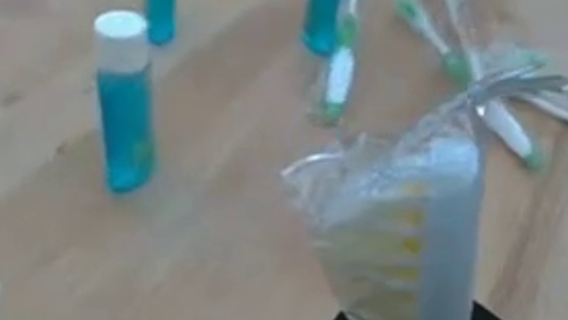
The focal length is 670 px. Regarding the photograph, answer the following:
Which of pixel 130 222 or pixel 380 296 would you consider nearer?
pixel 380 296

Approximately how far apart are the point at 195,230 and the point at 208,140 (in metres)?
0.068

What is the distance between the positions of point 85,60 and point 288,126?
13.5cm

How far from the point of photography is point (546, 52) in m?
0.503

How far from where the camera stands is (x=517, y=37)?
0.512m

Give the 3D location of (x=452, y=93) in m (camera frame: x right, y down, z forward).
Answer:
(0.116, -0.046, 0.450)

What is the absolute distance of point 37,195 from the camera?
0.347 m

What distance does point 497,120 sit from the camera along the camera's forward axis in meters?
0.427

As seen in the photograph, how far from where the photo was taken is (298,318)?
1.015 ft

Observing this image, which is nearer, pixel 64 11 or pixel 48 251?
pixel 48 251

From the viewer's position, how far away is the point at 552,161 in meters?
0.410

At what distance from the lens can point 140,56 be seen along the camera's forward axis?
12.11 inches

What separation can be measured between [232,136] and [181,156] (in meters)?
0.034

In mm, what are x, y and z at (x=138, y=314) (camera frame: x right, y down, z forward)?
(-65, 70, 304)

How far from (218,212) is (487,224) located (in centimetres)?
14.9

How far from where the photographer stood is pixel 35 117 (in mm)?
387

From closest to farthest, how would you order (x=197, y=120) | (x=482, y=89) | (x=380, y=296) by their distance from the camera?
1. (x=380, y=296)
2. (x=197, y=120)
3. (x=482, y=89)

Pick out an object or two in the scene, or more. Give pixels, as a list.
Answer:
- wrapped white toothbrush (429,265)
